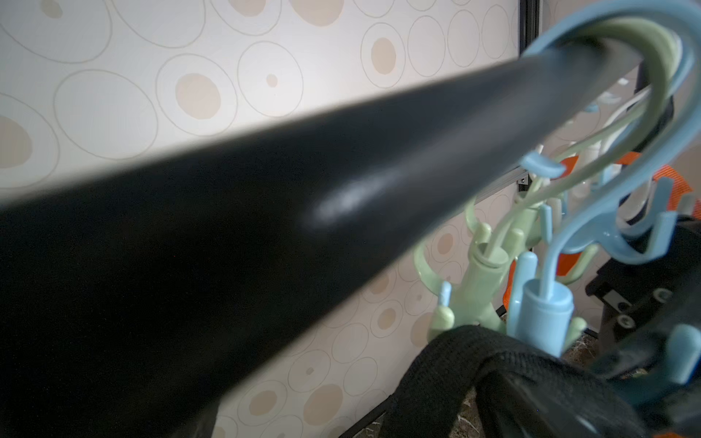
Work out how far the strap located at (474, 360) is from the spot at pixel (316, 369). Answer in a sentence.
The vector from the strap located at (474, 360) to the spot at pixel (316, 369) has a length of 57.9 centimetres.
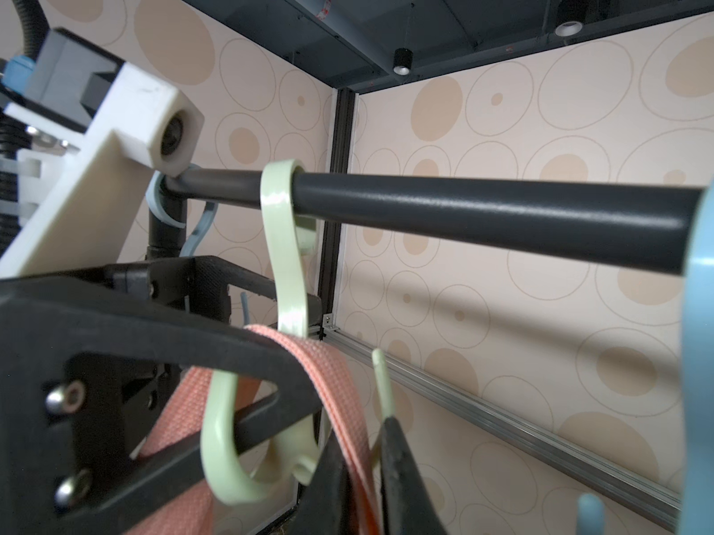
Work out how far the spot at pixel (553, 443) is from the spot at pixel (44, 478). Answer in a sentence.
The vector from the spot at pixel (553, 443) to the spot at pixel (44, 478) has a length of 52.3 centimetres.
